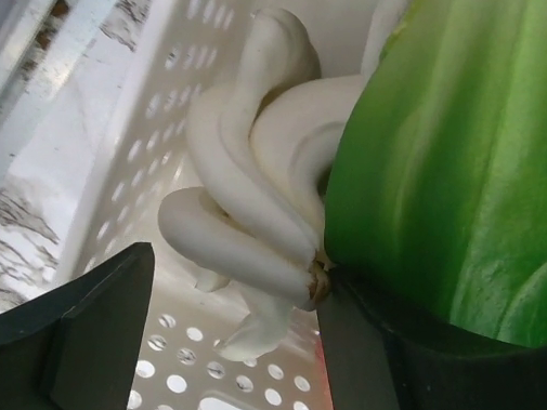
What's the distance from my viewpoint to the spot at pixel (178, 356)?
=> roughly 18.9 centimetres
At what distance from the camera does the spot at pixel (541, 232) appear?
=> roughly 8.3 centimetres
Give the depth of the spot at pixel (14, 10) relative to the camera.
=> roughly 20.6 centimetres
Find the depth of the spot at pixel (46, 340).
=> roughly 7.2 centimetres
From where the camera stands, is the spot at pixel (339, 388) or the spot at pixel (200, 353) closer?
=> the spot at pixel (339, 388)
